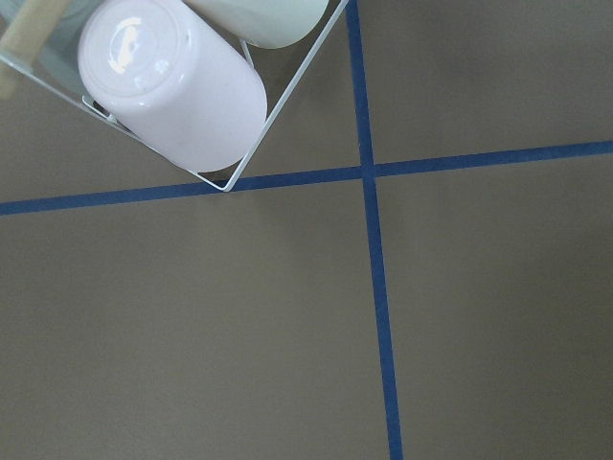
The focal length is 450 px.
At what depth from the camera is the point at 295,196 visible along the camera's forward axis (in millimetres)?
351

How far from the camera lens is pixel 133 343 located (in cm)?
35.5

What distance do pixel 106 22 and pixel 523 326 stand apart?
334 mm

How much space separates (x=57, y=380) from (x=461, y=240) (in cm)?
33.9

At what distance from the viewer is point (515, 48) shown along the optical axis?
34.4cm

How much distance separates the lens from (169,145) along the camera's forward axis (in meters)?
0.227

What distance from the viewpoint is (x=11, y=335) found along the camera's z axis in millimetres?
360

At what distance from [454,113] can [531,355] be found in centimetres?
19.4

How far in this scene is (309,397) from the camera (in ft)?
1.138

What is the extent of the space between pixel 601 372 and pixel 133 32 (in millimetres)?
383

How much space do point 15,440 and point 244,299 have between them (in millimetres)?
220

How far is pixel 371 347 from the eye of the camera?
1.133 ft

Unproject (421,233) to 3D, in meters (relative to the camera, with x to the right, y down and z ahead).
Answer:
(0.089, 0.001, 0.345)

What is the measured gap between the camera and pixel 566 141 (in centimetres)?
34.1

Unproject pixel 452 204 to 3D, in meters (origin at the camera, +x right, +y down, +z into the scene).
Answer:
(0.112, -0.022, 0.344)

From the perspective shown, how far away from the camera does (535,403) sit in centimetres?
33.8

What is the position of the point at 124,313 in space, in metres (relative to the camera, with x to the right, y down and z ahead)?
(-0.145, 0.065, 0.356)

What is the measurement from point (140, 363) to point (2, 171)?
19.4 cm
